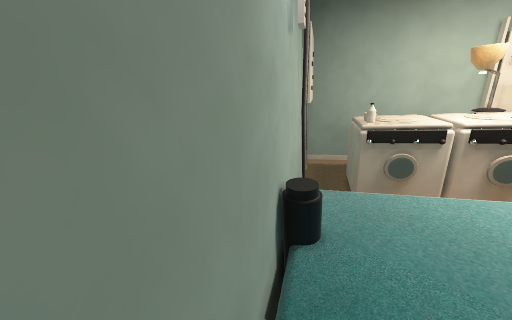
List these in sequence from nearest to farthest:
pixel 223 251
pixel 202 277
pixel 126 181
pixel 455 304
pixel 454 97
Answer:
pixel 126 181 → pixel 202 277 → pixel 223 251 → pixel 455 304 → pixel 454 97

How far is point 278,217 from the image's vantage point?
1156 mm

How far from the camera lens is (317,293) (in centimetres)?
87.5

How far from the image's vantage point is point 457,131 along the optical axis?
2010mm

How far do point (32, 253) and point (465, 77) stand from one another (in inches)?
172.24

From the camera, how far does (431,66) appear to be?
9.906 feet

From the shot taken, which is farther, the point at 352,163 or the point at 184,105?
the point at 352,163

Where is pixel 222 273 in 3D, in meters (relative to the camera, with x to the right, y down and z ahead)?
(-0.076, 0.258, 0.474)

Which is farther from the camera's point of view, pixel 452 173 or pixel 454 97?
pixel 454 97

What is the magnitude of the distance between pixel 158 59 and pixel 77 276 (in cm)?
24.9

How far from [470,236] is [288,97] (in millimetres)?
1285

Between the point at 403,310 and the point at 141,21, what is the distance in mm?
1141

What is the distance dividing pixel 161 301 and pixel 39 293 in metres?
0.162

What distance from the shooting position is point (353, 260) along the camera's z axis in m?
1.027

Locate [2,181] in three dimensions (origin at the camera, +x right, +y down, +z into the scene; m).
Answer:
(-0.169, 0.014, 0.139)

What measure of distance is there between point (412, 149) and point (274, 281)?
1.960 metres

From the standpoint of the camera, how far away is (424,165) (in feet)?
7.017

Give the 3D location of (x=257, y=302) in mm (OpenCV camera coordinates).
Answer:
(6, 529, 776)

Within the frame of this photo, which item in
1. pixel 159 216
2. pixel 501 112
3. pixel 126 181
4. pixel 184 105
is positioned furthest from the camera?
pixel 501 112

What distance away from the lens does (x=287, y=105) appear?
4.475 feet

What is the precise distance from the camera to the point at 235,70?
514mm

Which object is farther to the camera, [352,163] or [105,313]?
[352,163]

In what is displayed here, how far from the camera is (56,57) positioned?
16.5cm
